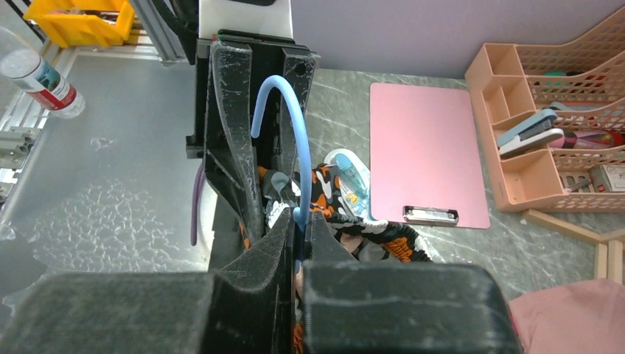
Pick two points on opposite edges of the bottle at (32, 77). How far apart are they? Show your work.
Physical size ~ 6.3 cm
Opposite edges: (23, 90), (47, 61)
Size in the image = sqrt((47 - 23)**2 + (90 - 61)**2) = 38 px
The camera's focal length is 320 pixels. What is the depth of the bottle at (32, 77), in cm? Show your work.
Distance = focal length * physical size / size in the image = 320 * 6.3 / 38 = 53.1 cm
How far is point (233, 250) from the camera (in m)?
0.540
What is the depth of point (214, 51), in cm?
17.3
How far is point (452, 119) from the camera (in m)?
0.666
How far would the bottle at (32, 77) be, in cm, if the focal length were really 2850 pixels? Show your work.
Distance = focal length * physical size / size in the image = 2850 * 6.3 / 38 = 472.5 cm
